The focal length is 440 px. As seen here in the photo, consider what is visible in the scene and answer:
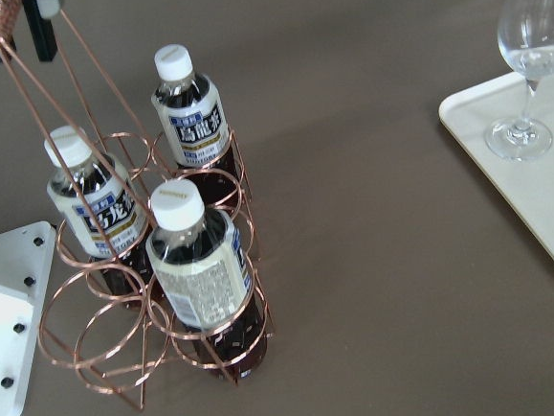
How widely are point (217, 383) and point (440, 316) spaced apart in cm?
21.9

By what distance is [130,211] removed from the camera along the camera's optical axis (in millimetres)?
381

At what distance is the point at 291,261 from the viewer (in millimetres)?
486

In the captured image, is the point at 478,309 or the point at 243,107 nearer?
the point at 478,309

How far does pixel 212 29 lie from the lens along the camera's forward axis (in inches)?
33.08

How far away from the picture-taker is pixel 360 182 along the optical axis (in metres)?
0.529

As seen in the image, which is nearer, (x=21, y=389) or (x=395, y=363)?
(x=395, y=363)

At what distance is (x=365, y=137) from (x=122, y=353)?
38.3cm

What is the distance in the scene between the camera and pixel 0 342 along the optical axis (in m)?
0.501

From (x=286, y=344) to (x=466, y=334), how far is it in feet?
0.542

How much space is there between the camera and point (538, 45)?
37.9cm

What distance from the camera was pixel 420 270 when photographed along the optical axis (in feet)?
1.450

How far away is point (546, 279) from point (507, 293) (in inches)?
1.52

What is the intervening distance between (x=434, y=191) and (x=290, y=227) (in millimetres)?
169

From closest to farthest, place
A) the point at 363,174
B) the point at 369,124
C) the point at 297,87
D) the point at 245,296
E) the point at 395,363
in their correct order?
1. the point at 245,296
2. the point at 395,363
3. the point at 363,174
4. the point at 369,124
5. the point at 297,87

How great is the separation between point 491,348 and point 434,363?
0.050 m

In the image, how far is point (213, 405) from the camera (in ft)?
1.353

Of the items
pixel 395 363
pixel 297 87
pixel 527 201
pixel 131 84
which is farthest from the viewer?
pixel 131 84

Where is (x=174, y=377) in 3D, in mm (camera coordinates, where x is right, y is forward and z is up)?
(-100, 439, -166)

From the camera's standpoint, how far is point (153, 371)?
1.470 ft

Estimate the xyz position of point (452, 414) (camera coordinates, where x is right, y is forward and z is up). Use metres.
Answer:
(0.143, 0.360, -0.168)

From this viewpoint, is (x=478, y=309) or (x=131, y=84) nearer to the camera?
(x=478, y=309)

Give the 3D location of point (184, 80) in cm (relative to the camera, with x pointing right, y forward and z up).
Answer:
(-8.2, 39.1, 11.2)
